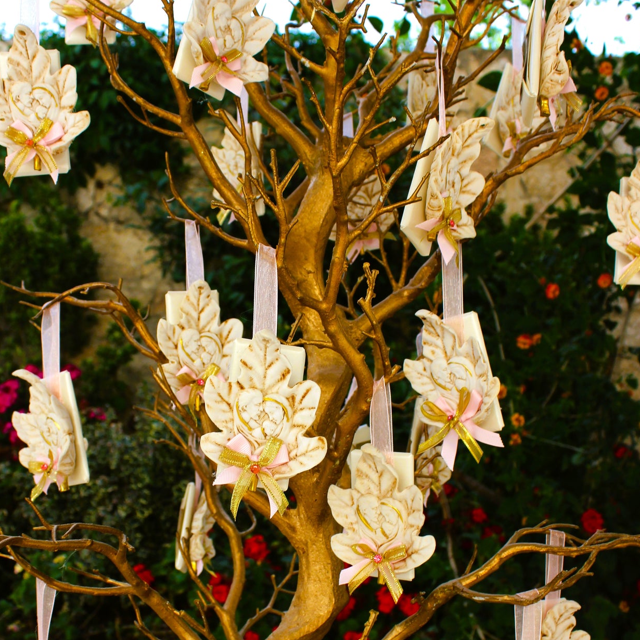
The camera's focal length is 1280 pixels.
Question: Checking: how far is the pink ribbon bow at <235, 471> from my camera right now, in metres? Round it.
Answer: 0.64 m.

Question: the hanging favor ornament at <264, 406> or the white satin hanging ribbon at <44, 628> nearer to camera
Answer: The hanging favor ornament.

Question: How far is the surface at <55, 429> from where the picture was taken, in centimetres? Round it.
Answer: 78 cm.

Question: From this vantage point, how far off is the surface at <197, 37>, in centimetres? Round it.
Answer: 70 cm.

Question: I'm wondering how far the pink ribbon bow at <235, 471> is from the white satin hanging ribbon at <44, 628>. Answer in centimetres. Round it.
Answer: 20 cm.

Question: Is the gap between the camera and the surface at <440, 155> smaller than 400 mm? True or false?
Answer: False.

